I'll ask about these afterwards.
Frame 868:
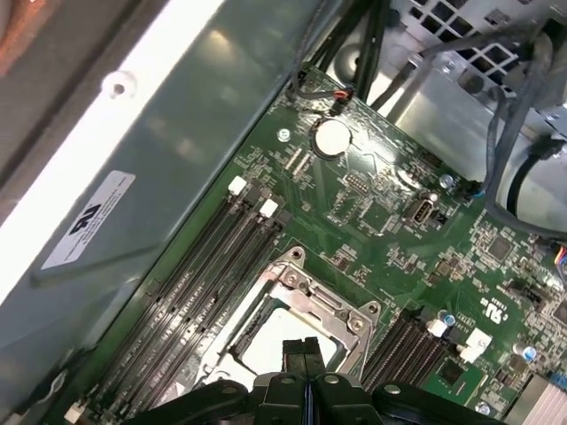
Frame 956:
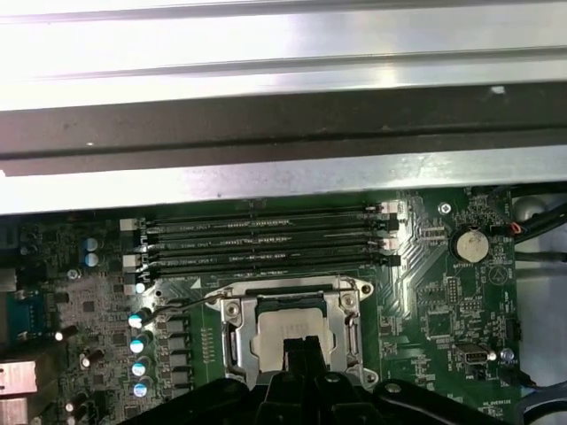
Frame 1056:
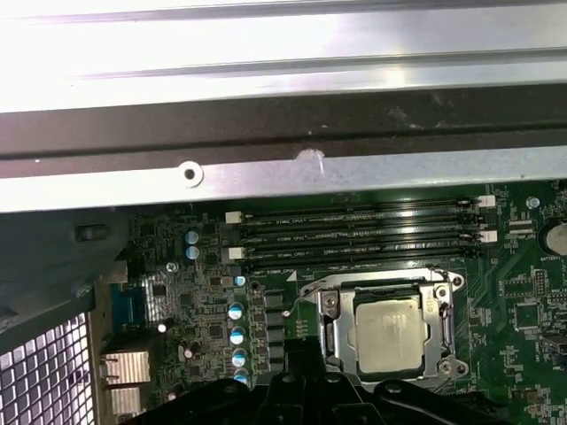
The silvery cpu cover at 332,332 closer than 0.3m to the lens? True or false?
True.

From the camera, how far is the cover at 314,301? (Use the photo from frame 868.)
0.200m.

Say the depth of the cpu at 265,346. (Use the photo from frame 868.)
0.196m.

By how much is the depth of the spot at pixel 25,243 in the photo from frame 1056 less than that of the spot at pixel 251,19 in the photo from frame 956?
0.137m.

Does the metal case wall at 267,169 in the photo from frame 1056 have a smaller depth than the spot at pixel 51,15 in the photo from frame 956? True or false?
True.

